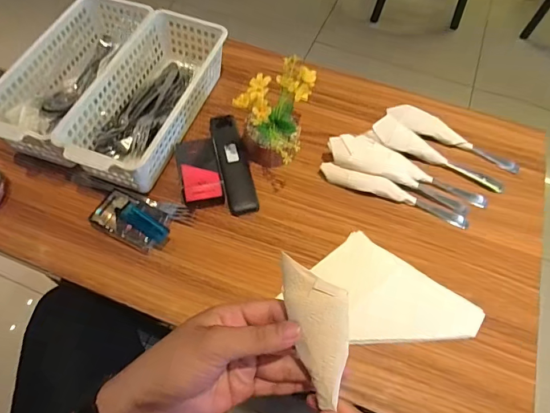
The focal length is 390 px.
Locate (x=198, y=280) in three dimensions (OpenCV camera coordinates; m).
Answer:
(-0.098, 0.096, 0.505)

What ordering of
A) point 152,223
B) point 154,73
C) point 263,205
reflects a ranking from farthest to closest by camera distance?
point 154,73
point 263,205
point 152,223

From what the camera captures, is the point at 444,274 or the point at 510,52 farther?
the point at 510,52

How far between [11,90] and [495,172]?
0.70 m

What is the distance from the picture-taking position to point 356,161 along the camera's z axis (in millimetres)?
551

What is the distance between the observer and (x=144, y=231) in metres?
0.50

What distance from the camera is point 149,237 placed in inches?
19.76

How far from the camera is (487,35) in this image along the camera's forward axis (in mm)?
1507

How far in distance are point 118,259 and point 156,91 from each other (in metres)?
0.28

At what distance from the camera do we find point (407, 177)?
22.07 inches

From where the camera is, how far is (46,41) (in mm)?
577

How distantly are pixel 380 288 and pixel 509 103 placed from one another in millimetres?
1333

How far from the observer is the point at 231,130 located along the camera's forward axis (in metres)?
0.59

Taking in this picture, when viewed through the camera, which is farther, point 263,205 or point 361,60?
point 361,60

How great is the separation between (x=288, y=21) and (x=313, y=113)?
1546mm

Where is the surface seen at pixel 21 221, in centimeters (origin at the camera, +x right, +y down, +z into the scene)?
(-33.7, 2.0, 52.2)

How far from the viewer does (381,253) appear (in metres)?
0.52

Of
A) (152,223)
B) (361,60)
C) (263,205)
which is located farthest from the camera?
(361,60)

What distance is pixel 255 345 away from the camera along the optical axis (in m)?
0.27

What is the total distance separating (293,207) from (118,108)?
0.985ft

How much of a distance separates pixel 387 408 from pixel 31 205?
513 millimetres

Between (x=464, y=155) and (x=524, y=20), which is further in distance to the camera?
(x=524, y=20)

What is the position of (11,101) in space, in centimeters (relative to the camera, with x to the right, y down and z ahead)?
(-36.6, -14.5, 54.4)
